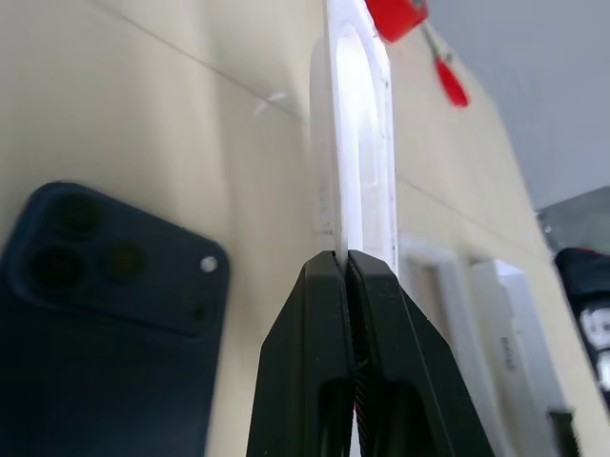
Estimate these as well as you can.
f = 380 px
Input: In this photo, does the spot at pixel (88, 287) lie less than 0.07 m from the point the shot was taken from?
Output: nope
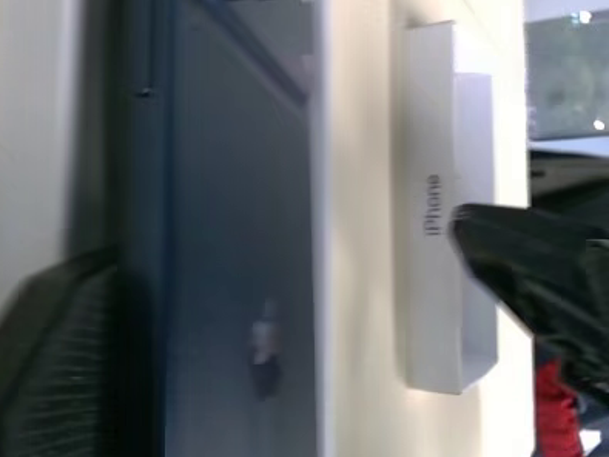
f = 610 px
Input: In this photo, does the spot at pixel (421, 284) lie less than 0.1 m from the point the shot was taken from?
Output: nope
